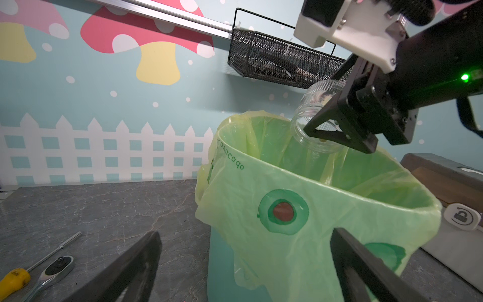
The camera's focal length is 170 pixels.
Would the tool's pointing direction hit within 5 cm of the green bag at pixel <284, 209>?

Yes

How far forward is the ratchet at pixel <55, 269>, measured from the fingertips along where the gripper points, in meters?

0.086 m

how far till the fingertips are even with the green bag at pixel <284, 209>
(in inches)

1.5 in

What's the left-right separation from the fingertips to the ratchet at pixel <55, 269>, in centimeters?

Left 28.2 cm

